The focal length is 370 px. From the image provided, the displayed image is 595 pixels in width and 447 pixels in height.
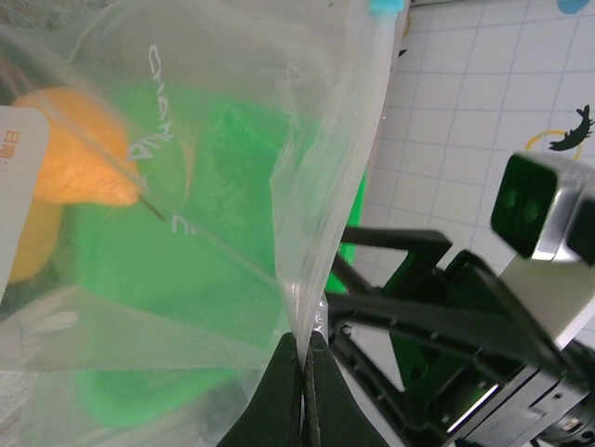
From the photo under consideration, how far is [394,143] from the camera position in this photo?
794 mm

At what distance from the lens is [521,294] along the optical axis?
0.171 meters

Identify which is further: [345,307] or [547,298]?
[547,298]

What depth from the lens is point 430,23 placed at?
0.764 metres

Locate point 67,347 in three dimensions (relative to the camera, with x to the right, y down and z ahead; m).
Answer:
(-0.175, 0.093, 0.275)

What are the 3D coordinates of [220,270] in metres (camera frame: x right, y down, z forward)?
(-0.071, 0.043, 0.345)

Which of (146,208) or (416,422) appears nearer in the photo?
(416,422)

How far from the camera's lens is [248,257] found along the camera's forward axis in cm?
35.5

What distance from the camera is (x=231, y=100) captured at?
35.3 centimetres

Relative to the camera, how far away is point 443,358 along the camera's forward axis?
14.1 cm

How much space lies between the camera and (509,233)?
173 mm

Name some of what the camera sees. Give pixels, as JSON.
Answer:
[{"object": "zipper", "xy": [370, 121]}]

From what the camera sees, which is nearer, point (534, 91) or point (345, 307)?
point (345, 307)

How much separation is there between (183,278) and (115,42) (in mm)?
204

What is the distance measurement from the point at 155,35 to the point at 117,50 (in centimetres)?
3.7

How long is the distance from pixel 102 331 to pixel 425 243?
0.832ft

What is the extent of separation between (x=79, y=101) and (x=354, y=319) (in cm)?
26.2

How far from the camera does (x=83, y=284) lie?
28.7 centimetres
